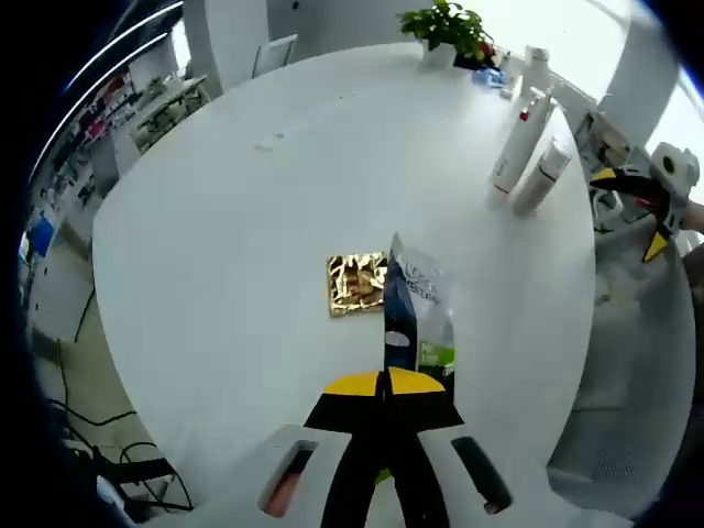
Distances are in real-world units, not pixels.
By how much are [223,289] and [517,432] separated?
0.352m

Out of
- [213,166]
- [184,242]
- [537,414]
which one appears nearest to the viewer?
[537,414]

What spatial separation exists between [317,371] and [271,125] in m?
0.451

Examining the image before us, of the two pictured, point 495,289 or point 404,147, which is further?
point 404,147

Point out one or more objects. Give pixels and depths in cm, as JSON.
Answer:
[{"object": "gold sachet", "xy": [355, 282], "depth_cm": 22.8}, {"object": "white table", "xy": [221, 219], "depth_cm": 26.1}]

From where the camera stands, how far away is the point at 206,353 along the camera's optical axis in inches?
7.31

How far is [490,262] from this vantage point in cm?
24.7

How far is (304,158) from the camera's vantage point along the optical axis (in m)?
0.315

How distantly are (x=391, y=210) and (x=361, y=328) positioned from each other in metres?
0.143

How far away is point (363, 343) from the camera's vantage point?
0.670ft

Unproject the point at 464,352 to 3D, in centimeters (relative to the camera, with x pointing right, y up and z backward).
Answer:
(8.6, -7.9, -20.3)

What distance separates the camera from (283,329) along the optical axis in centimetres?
20.6

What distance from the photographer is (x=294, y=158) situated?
12.40 inches

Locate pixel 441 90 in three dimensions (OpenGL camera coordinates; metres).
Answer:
(0.189, 0.508, -0.495)

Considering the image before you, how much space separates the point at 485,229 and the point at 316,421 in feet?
0.911

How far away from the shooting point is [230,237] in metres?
0.249

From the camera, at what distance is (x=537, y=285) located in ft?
0.777

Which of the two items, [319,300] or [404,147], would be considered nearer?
[319,300]
